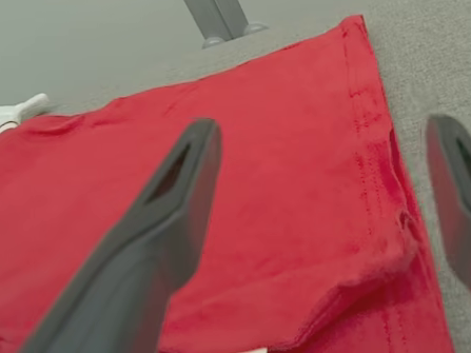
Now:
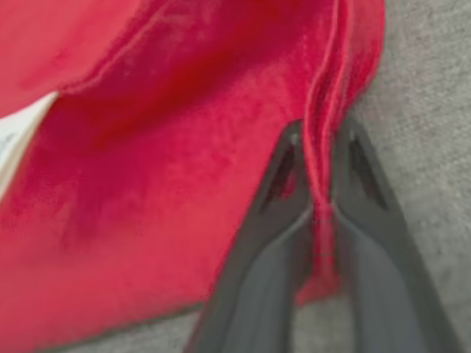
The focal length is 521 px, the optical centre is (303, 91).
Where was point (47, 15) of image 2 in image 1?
hidden
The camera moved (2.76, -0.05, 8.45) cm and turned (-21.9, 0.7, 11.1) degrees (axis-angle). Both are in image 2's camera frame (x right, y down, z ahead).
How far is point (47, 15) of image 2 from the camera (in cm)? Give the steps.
Same point in image 1: hidden, so can't triangulate
Estimated depth ~ 16.4 cm
